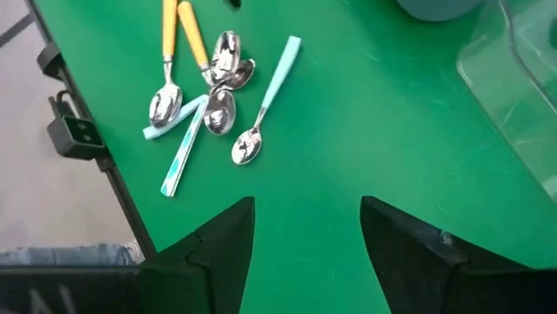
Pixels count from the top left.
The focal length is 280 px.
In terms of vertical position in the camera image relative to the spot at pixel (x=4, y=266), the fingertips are further up.
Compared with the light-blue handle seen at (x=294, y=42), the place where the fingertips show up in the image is lower.
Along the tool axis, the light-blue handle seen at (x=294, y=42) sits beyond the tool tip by 246 mm.
